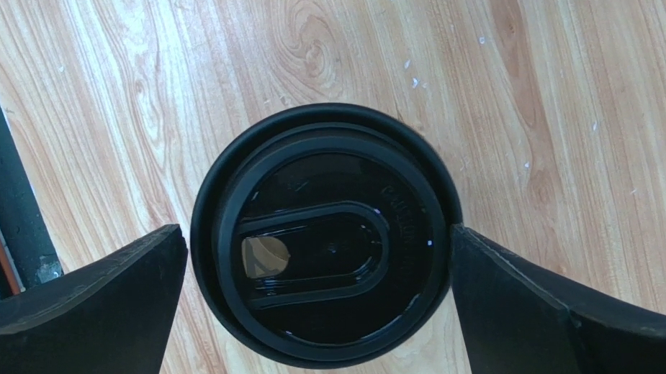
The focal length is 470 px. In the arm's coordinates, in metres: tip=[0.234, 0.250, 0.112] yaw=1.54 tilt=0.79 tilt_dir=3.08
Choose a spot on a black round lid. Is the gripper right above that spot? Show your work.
Black round lid: pixel (326, 206)
Spot straight below the gripper: (314, 237)
Gap right in the image ≈ 0.004 m
Gap up in the image ≈ 0.010 m
Image right, in the arm's axes = (cos(yaw), sin(yaw)) = (cos(1.54), sin(1.54)) = (0.031, 1.000)
Image up, in the arm's axes = (-sin(yaw), cos(yaw)) = (-1.000, 0.031)
Move = gap right × image right + gap up × image up = 0.004 × (0.031, 1.000) + 0.010 × (-1.000, 0.031) = (-0.010, 0.004) m
Goal = tip + move = (0.234, 0.250) + (-0.010, 0.004) = (0.224, 0.254) m
Distance to move = √((-0.010)² + 0.004²) = 0.011 m
Lined up (within 0.02 m)? 0.011 < 0.02, so yes
